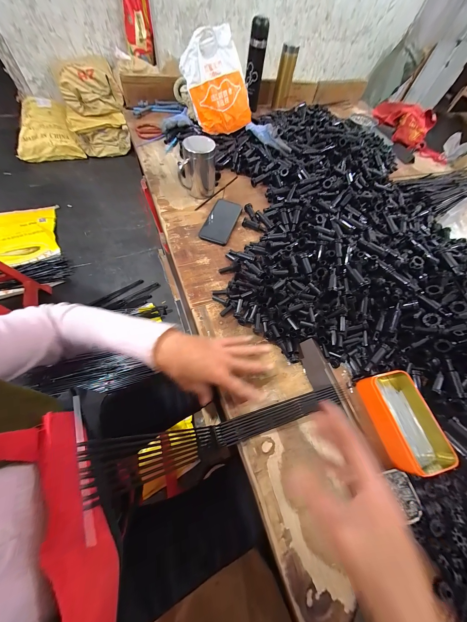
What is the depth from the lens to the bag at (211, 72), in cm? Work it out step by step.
Opposite edges: (199, 27), (231, 133)
Physical span parallel to the image plane ≈ 36.4 cm
Span in pixels = √((231 − 199)² + (133 − 27)²) = 111 px
Focal length ≈ 210 px
Depth = focal length × physical span / span in pixels = 210 × 36.4 / 111 = 68.9 cm
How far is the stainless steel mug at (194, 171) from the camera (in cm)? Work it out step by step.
Opposite edges: (196, 135), (196, 198)
Physical span parallel to the image plane ≈ 17.0 cm
Span in pixels = 198 − 135 = 63 px
Depth = focal length × physical span / span in pixels = 210 × 17.0 / 63 = 56.7 cm
